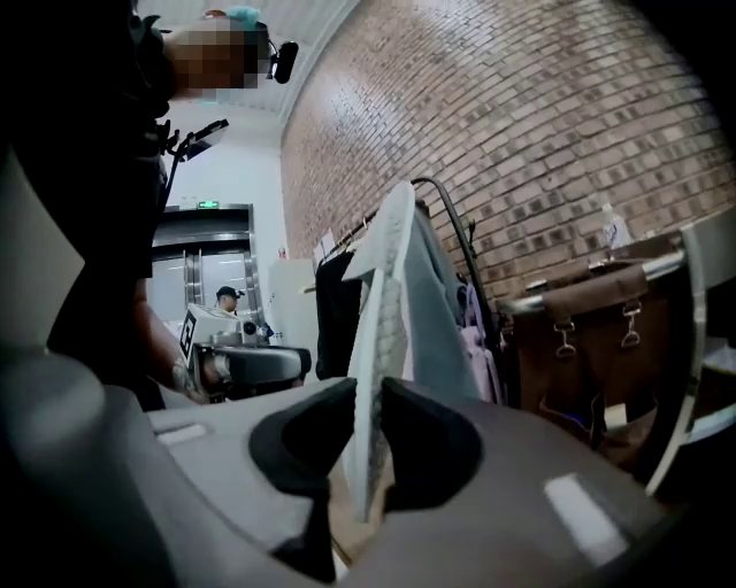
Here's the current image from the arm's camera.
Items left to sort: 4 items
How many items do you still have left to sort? 4 items
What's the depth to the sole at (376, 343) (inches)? I'd estimate 4.0in.
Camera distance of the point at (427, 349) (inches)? Roughly 13.2in from the viewpoint.
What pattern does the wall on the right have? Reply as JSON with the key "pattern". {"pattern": "brick"}
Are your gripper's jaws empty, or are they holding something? Holding something
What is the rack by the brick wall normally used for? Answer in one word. Hanging
